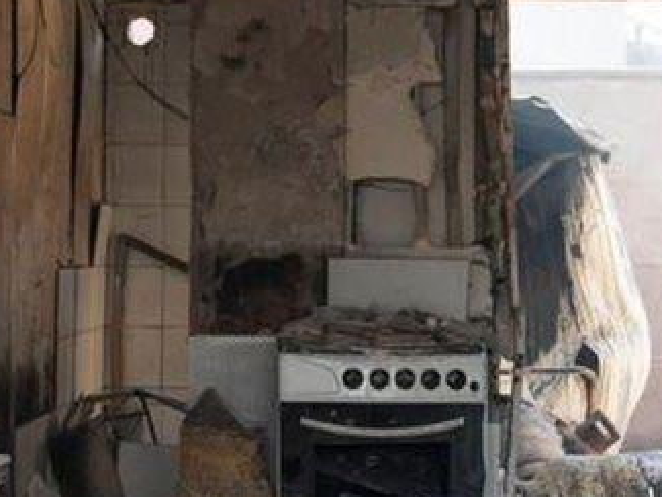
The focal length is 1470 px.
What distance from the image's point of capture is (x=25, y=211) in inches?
280

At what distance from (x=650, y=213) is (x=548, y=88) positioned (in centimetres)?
138

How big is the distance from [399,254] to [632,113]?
7.17 meters

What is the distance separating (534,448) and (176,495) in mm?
2956

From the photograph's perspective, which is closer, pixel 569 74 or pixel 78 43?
pixel 78 43

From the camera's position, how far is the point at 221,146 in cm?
602

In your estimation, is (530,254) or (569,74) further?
(569,74)

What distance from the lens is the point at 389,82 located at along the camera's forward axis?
237 inches

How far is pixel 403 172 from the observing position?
19.7ft

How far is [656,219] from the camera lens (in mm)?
12560

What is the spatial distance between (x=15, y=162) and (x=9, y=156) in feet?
0.48

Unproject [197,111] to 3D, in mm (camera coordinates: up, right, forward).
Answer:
(556, -544, 6016)

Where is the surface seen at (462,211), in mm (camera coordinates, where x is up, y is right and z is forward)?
(150, 539, 6018)

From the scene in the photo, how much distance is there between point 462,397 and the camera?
17.3 ft

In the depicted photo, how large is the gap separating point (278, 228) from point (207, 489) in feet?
3.88

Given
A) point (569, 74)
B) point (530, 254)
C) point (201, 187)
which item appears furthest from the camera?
point (569, 74)

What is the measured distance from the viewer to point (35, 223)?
7343mm

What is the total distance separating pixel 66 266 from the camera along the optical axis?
808 cm

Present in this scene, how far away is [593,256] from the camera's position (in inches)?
398

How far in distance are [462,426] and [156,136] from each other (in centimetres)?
471

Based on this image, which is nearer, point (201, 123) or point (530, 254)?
point (201, 123)

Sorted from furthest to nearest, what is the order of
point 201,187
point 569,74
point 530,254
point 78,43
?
point 569,74
point 530,254
point 78,43
point 201,187

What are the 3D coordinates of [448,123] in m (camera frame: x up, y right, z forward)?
(0.51, 0.48, 6.03)
